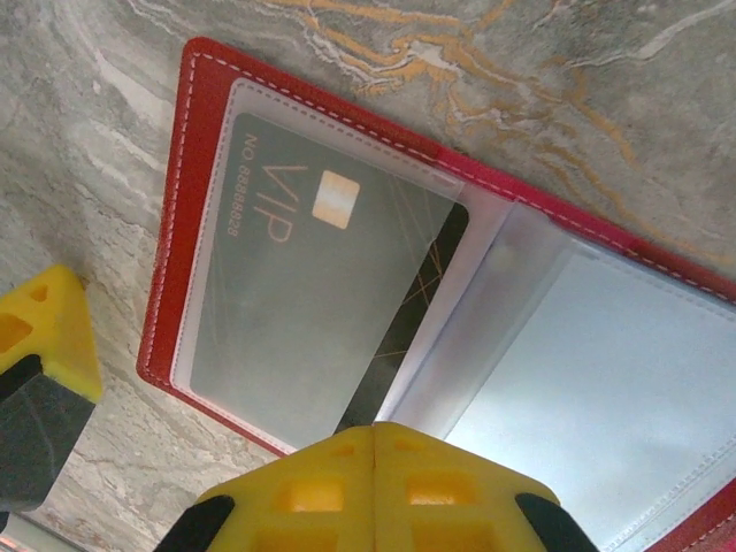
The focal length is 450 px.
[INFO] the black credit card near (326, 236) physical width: 5.8 cm.
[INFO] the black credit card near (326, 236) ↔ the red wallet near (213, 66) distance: 4.6 cm.
